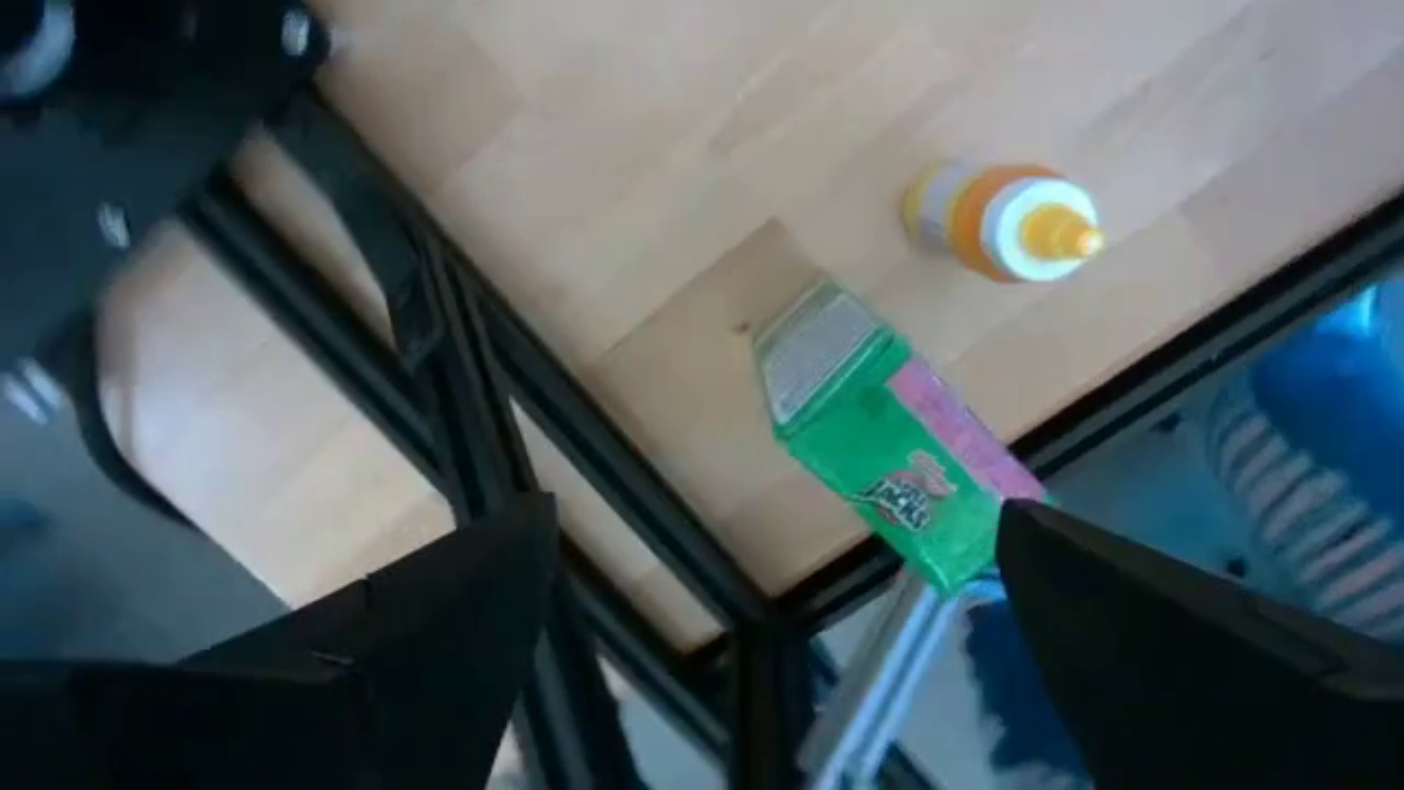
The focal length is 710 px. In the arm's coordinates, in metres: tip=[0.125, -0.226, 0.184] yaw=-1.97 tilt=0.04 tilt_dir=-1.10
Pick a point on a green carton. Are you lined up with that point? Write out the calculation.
Green carton: pixel (889, 459)
Spot straight below the gripper: (724, 299)
Gap right in the image ≈ 0.037 m
Gap up in the image ≈ -0.019 m
Image right, in the arm's axes = (cos(yaw), sin(yaw)) = (cos(-1.97), sin(-1.97)) = (-0.389, -0.921)
Image up, in the arm's axes = (-sin(yaw), cos(yaw)) = (0.921, -0.389)
Move = gap right * image right + gap up * image up = 0.037 * (-0.389, -0.921) + (-0.019) * (0.921, -0.389) = (-0.032, -0.027) m
New position = tip + move = (0.125, -0.226) + (-0.032, -0.027) = (0.093, -0.253) m
Length of the move = sqrt((-0.032)^2 + (-0.027)^2) = 0.042 m
Lined up (within 0.02 m)? 0.042 >= 0.02, so no
